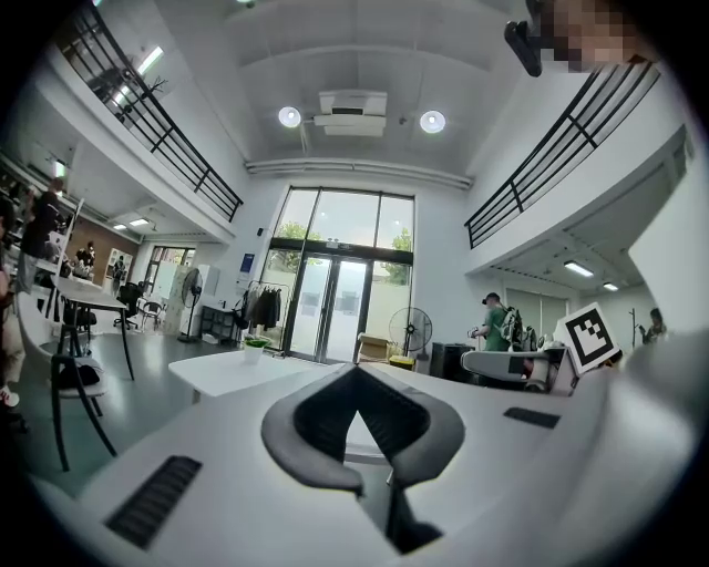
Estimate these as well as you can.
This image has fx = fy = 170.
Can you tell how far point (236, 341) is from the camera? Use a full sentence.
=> The distance between the lens and point (236, 341) is 3.06 m.
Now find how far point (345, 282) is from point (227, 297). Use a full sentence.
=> Going straight from point (227, 297) to point (345, 282) covers 2.73 m.
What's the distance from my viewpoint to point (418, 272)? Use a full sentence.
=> The range from the camera to point (418, 272) is 3.37 m.
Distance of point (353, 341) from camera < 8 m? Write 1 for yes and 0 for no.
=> 1
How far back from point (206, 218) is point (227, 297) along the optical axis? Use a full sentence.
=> The distance from the camera to point (227, 297) exceeds that to point (206, 218) by 0.55 m.
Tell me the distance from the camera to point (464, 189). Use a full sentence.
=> As far as I can tell, point (464, 189) is 3.68 m from the camera.
